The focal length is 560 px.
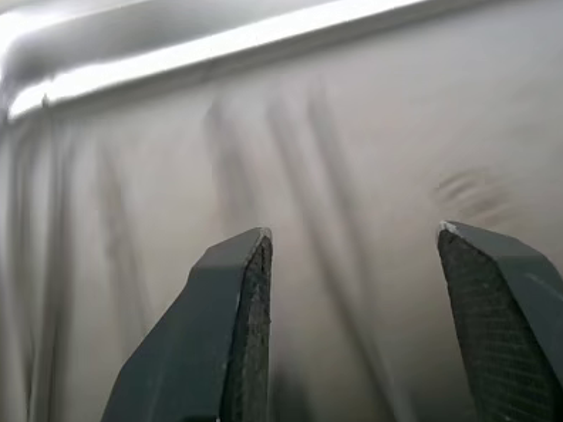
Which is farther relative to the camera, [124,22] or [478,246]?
[124,22]

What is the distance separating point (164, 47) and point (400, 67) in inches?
2.96

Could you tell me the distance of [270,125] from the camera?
16.5cm

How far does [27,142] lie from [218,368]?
11.8 centimetres

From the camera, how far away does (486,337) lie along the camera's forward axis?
79 millimetres

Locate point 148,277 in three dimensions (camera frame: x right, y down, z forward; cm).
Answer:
(-3.2, 1.6, 13.7)

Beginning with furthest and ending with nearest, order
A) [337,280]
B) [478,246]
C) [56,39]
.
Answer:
[56,39] → [337,280] → [478,246]

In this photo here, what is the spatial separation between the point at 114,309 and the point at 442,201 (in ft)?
0.286

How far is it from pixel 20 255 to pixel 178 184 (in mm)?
42

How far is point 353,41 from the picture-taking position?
0.181 meters

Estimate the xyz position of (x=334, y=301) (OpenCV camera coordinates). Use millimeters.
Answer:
(13, 21, 133)

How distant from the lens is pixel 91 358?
0.411ft

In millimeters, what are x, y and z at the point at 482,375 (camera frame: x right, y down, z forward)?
(29, 24, 82)

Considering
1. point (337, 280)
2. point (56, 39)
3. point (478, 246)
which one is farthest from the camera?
point (56, 39)

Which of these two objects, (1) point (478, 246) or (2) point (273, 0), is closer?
(1) point (478, 246)

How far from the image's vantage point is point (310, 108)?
0.169m

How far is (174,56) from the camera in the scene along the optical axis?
170 millimetres

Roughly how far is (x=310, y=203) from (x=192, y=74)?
0.058 metres

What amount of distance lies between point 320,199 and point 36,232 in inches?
2.86

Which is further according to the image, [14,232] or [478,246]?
[14,232]

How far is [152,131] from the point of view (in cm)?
16.3

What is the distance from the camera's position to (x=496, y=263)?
77 mm

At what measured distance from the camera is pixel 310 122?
0.166 metres
